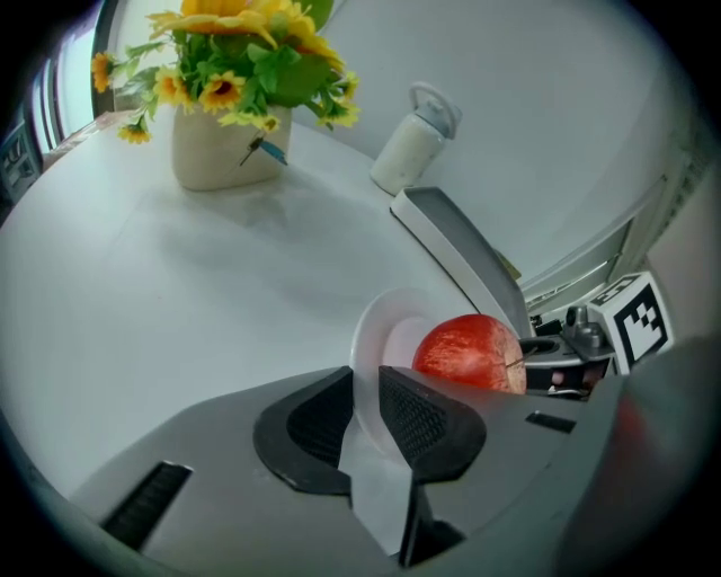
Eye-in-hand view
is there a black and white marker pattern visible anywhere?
Yes, there's one on the white cube at the right.
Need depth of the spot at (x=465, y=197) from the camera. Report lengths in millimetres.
550
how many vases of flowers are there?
Just one
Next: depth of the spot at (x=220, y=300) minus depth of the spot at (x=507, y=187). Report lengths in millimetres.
-402
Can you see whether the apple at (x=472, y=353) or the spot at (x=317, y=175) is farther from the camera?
spot at (x=317, y=175)
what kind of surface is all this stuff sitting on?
A white tabletop
